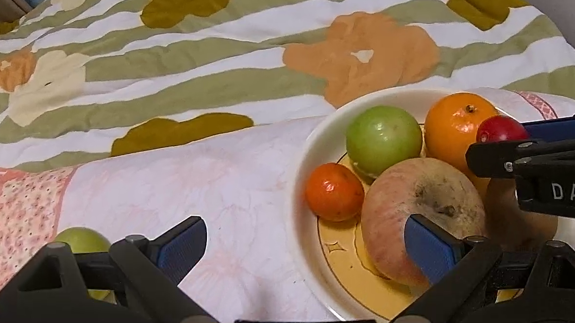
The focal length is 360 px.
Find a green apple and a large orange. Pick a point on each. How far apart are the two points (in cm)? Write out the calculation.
Green apple: at (383, 136), depth ≈ 23.8 cm
Large orange: at (453, 120), depth ≈ 23.6 cm
Offset across the image ≈ 5.1 cm
Depth offset = 23.8 - 23.6 = 0.2 cm
Total distance = √(offset across the image² + depth offset²) = √(5.1² + 0.2²) = 5.1 cm
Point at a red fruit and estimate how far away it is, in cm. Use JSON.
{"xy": [501, 127], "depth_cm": 18.1}
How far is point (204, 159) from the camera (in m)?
0.299
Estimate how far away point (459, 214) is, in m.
0.177
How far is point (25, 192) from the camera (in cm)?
29.1
